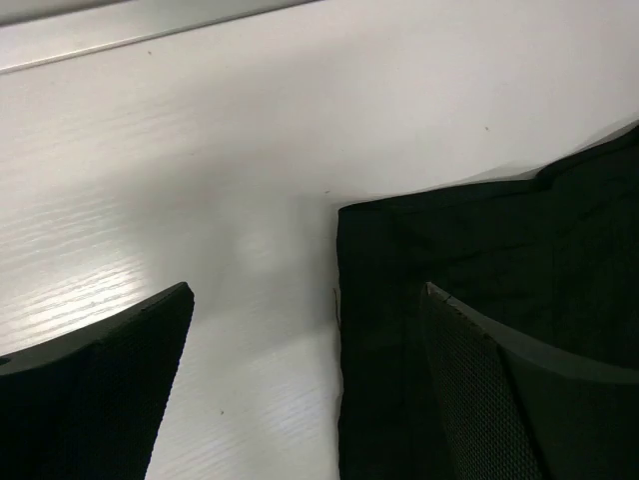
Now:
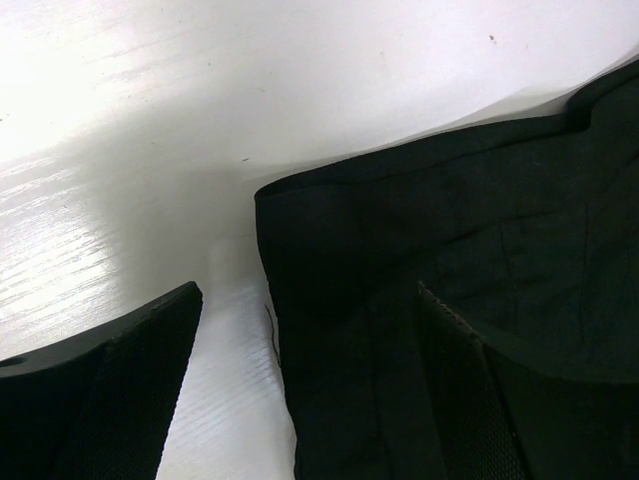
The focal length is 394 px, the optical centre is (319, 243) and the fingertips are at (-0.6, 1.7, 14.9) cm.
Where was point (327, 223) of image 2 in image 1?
[377, 237]
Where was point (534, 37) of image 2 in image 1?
[515, 130]
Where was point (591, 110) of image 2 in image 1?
[554, 179]
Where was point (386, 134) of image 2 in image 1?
[415, 184]
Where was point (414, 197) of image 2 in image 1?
[433, 227]
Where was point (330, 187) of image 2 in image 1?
[378, 215]
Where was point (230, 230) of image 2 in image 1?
[318, 233]
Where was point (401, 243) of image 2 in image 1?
[424, 258]
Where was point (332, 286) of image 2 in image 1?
[379, 280]
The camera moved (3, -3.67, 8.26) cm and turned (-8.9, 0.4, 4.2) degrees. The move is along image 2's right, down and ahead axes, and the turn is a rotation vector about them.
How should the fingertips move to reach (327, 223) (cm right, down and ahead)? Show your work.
In image 1: (377, 237)
Lens distortion: small
Without the rotation = (377, 237) rotated by (8.9, -0.4, -4.2) degrees = (372, 171)
Parallax in y = 171 − 223 = -52 px
Pixels from centre = 171 − 243 = -72 px
Depth = (focal length × move down − pixels from centre × move ahead) / parallax = (394 × (-3.67) − (-72) × 8.26) / (-52) = (-1445.98 − (-594.72)) / (-52) = -851.26 / (-52) = 16.4 cm
Right of the camera = (x − centre x) × depth / focal length = (327 − 319) × 16.4 / 394 = 0.3 cm
Down from the camera = (y − centre y) × depth / focal length = (223 − 243) × 16.4 / 394 = -0.8 cm
From the fingertips = (right, down, depth) − fingertips = (0.3, -0.8, 16.4) − (-0.6, 1.7, 14.9) = (0.9, -2.5, 1.5) cm
If I closed now, would that point be between the fingertips? no
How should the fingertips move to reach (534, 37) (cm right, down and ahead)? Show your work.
In image 1: (515, 130)
Lens distortion: small
Without the rotation = (515, 130) rotated by (8.9, -0.4, -4.2) degrees = (512, 45)
Parallax in x = 512 − 534 = -22 px
Pixels from centre = 512 − 319 = 193 px
Depth = (focal length × move right − pixels from centre × move ahead) / parallax = (394 × 3 − 193 × 8.26) / (-22) = (1182 − 1594.18) / (-22) = -412.18 / (-22) = 18.7 cm
Right of the camera ≈ 10.4 cm
Down from the camera ≈ -10.0 cm
From the fingertips = (right, down, depth) − fingertips = (10.4, -10.0, 18.7) − (-0.6, 1.7, 14.9) = (11.0, -11.7, 3.8) cm
If I closed now, would that point be between the fingertips? no
